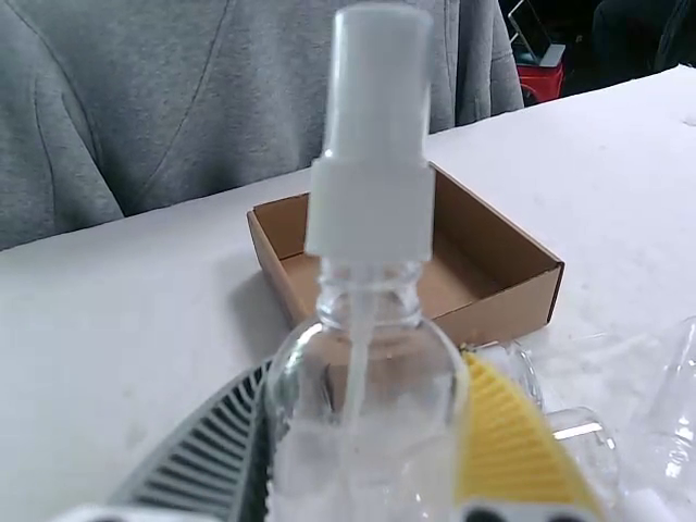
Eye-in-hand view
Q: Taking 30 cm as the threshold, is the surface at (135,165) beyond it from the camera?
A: yes
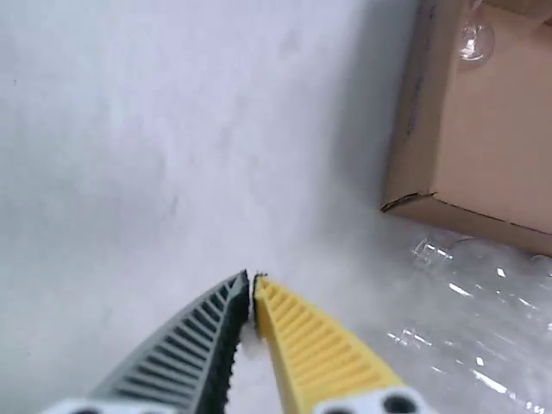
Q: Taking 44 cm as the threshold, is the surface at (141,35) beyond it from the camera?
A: no
